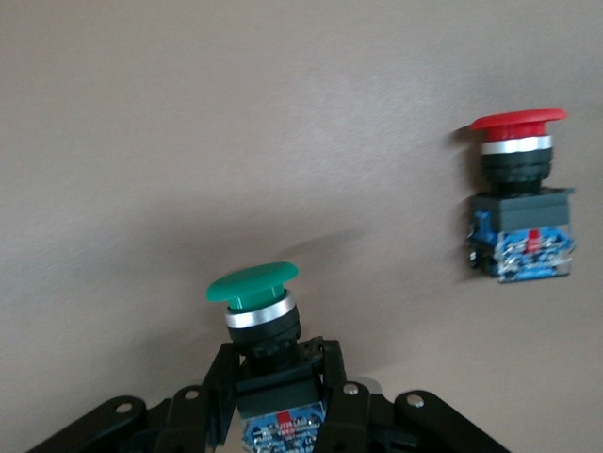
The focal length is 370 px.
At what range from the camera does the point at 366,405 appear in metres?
0.109

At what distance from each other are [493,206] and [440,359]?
85mm

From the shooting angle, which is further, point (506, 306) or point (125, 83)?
point (506, 306)

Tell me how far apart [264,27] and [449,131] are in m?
0.102

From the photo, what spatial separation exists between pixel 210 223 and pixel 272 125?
0.184ft

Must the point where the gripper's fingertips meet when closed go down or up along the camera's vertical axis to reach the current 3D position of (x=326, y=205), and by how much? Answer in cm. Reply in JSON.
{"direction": "up", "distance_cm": 7.1}

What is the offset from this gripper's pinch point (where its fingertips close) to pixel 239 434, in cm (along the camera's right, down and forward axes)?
(-2.3, 4.9, 2.7)

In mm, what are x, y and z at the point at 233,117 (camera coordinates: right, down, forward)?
(-34, -53, 174)

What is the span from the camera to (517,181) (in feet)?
0.519

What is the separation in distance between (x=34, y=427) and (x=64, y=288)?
0.249 feet

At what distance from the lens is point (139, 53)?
0.169 meters

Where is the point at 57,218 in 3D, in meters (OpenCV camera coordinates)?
(-0.119, -0.005, 0.176)

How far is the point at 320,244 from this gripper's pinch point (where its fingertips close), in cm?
5.8

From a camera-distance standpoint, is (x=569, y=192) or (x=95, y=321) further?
(x=95, y=321)

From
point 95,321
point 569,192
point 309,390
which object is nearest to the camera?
point 309,390

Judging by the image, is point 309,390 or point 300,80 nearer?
point 309,390

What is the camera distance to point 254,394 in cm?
13.3

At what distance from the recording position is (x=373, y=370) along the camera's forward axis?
7.51 inches

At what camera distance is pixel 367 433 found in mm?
98

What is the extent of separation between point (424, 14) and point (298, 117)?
0.077 metres

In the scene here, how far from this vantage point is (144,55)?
0.554 ft

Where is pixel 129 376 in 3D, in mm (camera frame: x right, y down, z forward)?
(-89, 76, 186)

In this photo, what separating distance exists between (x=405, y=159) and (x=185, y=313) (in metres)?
0.134

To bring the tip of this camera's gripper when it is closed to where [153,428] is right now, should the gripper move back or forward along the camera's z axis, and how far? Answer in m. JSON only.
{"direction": "back", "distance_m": 0.058}

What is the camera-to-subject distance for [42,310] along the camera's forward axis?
18.0 cm

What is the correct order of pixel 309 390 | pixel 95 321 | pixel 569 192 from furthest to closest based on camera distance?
pixel 95 321, pixel 569 192, pixel 309 390

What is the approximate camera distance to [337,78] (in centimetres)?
17.4
